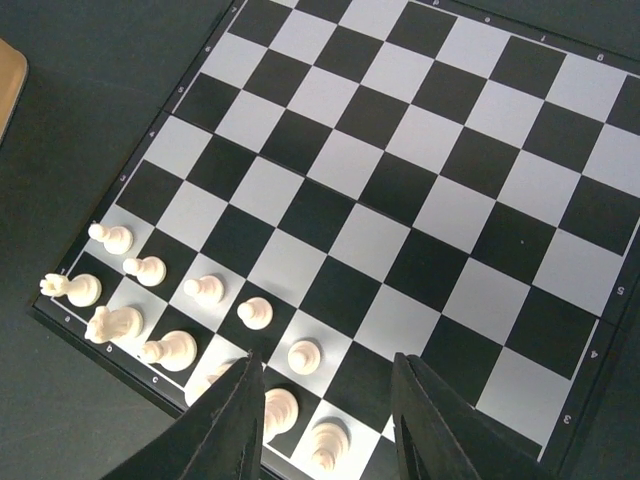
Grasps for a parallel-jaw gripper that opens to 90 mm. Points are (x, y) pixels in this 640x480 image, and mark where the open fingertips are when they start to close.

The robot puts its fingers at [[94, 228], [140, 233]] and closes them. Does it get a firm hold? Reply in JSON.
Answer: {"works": true}

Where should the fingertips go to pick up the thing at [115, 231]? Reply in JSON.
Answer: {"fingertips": [[107, 261], [118, 215]]}

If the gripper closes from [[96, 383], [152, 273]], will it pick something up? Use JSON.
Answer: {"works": false, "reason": "blocked"}

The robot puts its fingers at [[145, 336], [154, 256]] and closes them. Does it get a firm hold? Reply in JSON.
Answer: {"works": false, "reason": "slips"}

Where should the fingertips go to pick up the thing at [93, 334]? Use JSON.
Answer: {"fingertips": [[120, 367], [128, 285]]}

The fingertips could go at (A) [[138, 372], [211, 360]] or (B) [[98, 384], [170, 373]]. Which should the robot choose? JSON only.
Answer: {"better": "A", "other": "finger_hits_object"}

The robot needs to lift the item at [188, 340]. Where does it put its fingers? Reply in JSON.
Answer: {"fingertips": [[175, 306], [179, 396]]}

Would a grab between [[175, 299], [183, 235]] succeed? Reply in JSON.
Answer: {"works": false, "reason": "misses"}

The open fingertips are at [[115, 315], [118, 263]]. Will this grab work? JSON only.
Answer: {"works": false, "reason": "misses"}

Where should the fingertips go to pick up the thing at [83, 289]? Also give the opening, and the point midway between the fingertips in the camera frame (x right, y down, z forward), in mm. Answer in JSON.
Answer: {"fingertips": [[72, 325], [91, 259]], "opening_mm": 36, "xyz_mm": [-126, 27, 209]}

